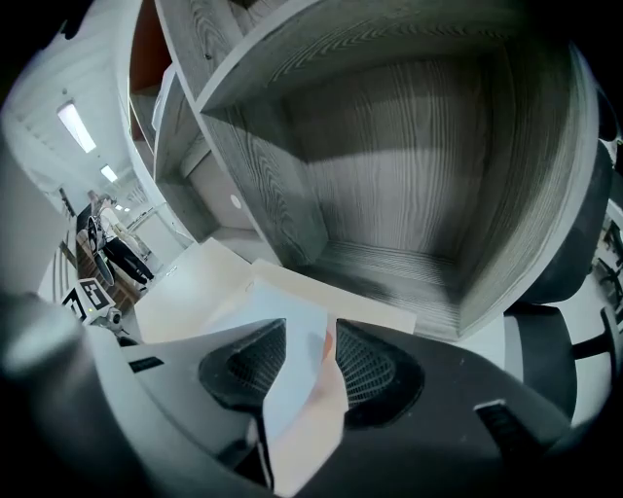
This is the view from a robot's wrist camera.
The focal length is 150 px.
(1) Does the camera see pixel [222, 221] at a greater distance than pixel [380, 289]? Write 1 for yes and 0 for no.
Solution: 1
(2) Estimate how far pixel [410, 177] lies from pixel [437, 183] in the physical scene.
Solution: 3.6 cm
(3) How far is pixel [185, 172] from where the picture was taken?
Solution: 44.9 cm
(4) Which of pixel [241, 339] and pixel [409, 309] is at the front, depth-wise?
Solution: pixel [241, 339]
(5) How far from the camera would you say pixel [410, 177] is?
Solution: 15.8 cm
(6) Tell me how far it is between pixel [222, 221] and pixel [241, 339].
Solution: 66.0 cm
